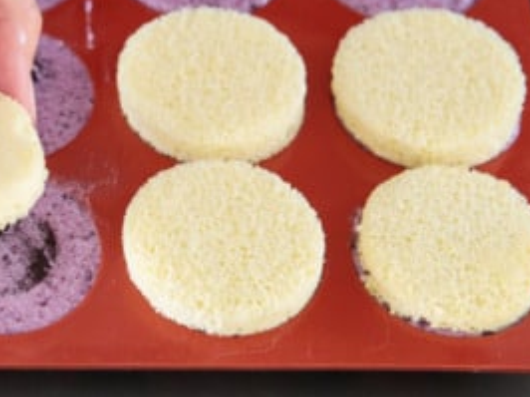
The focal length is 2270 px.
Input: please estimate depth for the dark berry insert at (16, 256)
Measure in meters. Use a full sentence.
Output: From where the picture was taken, the dark berry insert at (16, 256) is about 0.575 m away.
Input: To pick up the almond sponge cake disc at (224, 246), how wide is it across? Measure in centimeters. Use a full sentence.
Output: A gripper closing on the almond sponge cake disc at (224, 246) needs an opening of about 5.1 cm.
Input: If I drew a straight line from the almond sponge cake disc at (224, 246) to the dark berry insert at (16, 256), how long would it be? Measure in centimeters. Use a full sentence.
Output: From the almond sponge cake disc at (224, 246) to the dark berry insert at (16, 256) it is 5.2 cm.
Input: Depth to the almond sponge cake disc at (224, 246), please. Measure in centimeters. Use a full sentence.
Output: The range from the camera to the almond sponge cake disc at (224, 246) is 57.0 cm.
